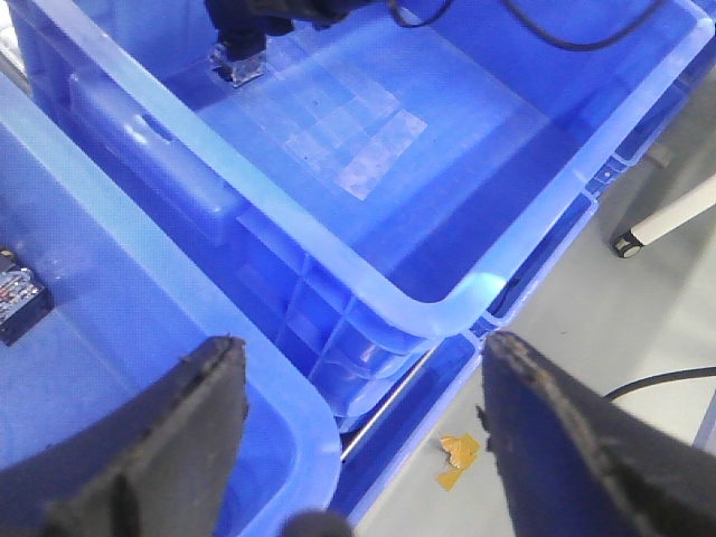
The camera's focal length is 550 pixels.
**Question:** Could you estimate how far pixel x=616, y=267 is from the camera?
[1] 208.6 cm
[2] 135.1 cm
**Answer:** 2

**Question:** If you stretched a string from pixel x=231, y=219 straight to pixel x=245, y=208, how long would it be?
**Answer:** 0.9 cm.

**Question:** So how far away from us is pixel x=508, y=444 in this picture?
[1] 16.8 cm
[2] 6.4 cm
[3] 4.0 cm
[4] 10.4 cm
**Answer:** 4

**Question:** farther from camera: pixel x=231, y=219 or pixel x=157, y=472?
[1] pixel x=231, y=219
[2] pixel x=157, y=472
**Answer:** 1

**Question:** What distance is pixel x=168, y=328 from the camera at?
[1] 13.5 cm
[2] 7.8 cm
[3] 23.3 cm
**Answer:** 3

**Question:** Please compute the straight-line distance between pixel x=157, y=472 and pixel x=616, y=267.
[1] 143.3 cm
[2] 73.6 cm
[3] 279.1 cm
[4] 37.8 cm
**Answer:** 1

